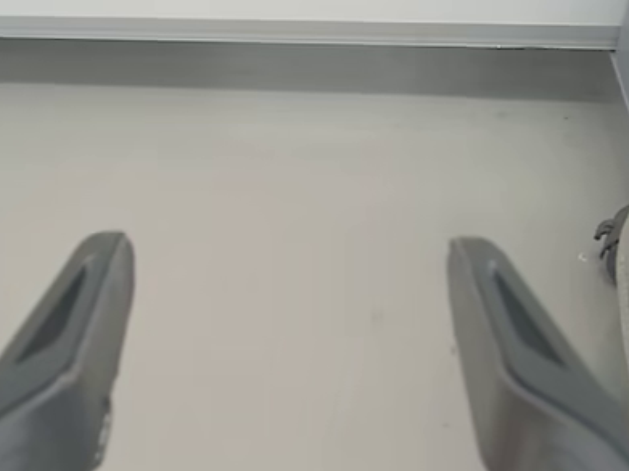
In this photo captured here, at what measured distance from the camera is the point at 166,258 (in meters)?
0.536

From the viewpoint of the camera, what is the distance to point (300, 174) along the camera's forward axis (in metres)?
0.590

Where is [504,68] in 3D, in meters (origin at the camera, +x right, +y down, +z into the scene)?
(0.160, -0.141, 0.674)

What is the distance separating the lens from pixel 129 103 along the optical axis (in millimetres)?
658

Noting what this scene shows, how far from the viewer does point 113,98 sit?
662mm

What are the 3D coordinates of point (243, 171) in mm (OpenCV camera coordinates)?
(-54, -48, 595)

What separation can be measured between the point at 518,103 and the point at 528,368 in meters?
0.580

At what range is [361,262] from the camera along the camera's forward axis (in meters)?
0.527

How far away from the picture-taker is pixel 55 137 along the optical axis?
63.0 cm

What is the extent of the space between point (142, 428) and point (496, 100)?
1.249 ft

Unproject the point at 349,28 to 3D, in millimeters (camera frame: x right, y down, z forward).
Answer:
(26, -157, 594)

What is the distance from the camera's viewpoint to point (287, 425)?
44.7 cm

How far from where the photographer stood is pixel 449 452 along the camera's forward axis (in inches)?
17.10

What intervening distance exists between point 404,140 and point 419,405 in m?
0.232

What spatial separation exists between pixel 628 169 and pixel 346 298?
0.233m

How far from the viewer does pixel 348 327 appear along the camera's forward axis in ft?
1.613
